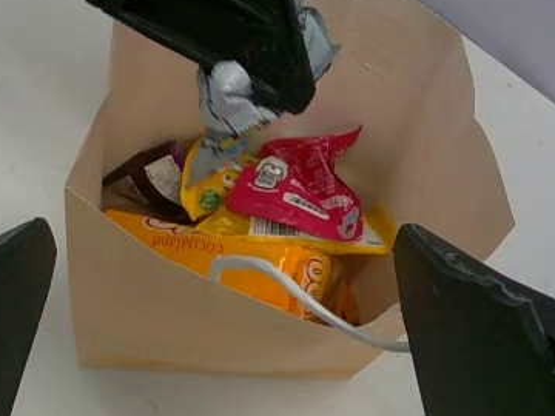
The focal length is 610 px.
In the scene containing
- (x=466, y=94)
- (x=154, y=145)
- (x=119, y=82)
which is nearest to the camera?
(x=466, y=94)

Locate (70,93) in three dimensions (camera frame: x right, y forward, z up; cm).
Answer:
(-19.8, 56.1, 11.0)

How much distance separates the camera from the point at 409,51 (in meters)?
0.341

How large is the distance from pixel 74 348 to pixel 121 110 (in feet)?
0.658

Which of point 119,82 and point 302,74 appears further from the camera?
point 119,82

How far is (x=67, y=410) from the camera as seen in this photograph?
1.425 ft

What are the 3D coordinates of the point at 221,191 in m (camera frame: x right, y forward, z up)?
(-0.038, 0.403, 0.011)

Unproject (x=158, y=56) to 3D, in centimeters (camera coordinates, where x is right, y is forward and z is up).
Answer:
(-6.9, 33.8, 8.7)

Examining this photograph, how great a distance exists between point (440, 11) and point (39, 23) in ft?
1.531

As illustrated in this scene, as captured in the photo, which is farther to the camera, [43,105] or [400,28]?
[43,105]

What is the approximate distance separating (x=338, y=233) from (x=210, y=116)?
0.167 metres

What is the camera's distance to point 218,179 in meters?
0.409

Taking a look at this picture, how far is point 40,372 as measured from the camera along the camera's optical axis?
1.451 ft

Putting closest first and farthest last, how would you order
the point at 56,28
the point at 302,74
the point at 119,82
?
1. the point at 302,74
2. the point at 119,82
3. the point at 56,28

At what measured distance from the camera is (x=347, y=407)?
48.2cm

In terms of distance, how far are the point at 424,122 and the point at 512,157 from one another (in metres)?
0.334

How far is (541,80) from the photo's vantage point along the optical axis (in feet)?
2.294

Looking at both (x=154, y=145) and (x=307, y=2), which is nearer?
(x=307, y=2)

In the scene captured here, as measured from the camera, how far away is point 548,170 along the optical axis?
647mm

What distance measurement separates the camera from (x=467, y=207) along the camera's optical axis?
0.290 meters

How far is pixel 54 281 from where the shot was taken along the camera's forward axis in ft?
1.559

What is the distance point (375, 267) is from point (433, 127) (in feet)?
0.368

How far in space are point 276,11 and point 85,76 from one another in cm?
42.0
